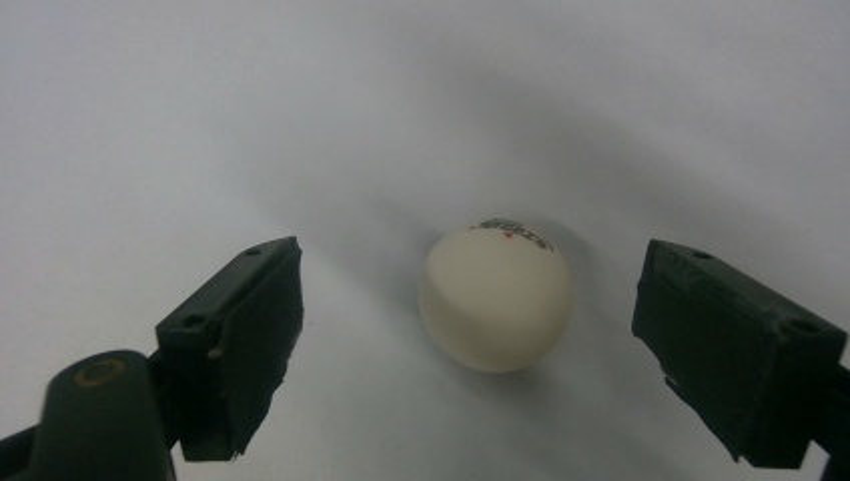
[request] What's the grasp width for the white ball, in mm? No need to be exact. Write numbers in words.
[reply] thirty-seven millimetres
